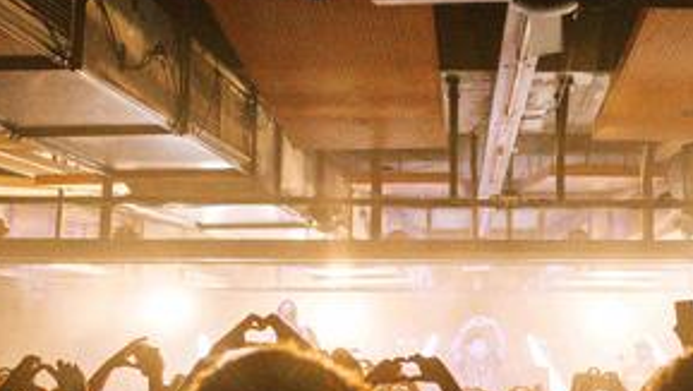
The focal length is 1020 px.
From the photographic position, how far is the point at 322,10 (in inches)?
193

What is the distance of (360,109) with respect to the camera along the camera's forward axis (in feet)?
22.6

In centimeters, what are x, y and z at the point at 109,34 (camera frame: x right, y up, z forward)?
(-111, 77, 500)

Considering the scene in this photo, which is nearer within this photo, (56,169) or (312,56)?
(312,56)

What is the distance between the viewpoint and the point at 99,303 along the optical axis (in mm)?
17056

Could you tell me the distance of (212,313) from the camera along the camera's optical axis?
709 inches

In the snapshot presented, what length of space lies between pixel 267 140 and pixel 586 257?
320 centimetres

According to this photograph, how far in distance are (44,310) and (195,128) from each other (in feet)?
35.0

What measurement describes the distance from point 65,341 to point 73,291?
782 millimetres

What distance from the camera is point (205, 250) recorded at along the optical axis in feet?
19.4

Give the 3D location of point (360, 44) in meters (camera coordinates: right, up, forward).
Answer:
(0.08, 0.80, 5.41)

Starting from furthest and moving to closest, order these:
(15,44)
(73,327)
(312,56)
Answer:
(73,327) → (312,56) → (15,44)

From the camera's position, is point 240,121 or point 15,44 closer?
point 15,44

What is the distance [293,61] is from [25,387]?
218cm

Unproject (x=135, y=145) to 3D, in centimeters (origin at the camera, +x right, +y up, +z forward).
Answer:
(-125, 31, 634)

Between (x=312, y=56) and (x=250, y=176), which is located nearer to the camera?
(x=312, y=56)

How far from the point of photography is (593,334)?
56.1ft

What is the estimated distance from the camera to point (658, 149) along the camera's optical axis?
10.3m

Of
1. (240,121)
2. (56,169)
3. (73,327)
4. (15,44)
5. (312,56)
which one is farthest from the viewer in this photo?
(73,327)

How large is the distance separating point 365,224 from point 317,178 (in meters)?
2.74

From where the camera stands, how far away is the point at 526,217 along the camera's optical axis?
14.8 metres

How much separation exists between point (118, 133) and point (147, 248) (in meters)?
0.69

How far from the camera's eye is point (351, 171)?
1075cm
